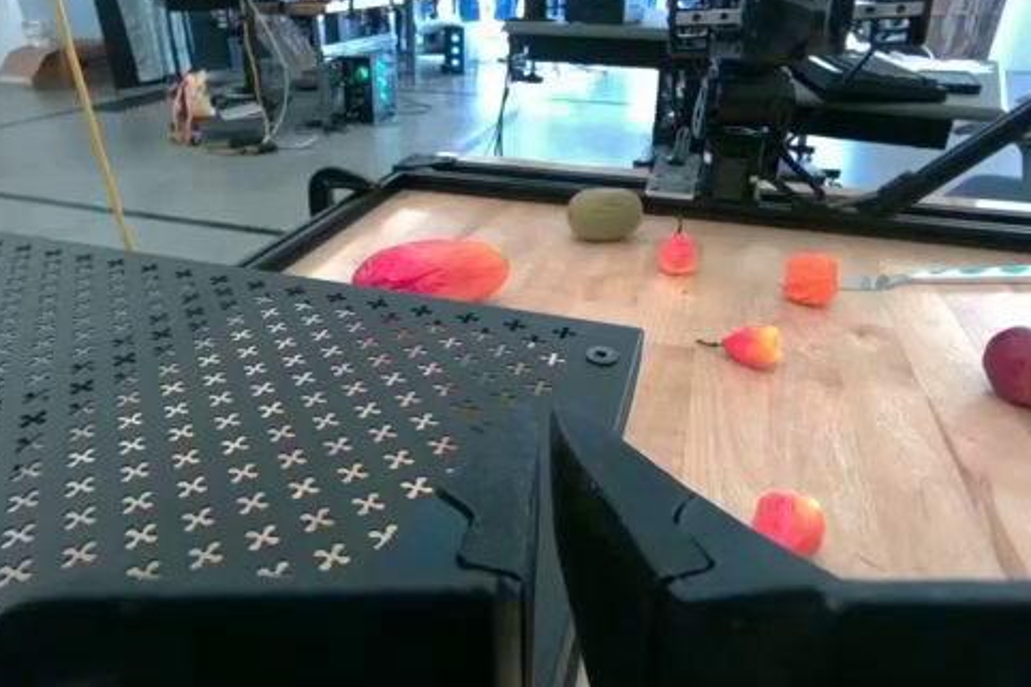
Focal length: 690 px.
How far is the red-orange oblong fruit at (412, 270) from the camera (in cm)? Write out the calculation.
Physical span ≈ 11.5 cm
Edge pixels: (356, 270), (508, 270)
Apparent span = 508 - 356 = 152 px
Distance from the camera = focal length * physical span / apparent span = 690 * 11.5 / 152 = 52.2 cm
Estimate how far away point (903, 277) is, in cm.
58.3
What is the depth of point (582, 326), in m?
0.22
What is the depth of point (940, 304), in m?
0.54
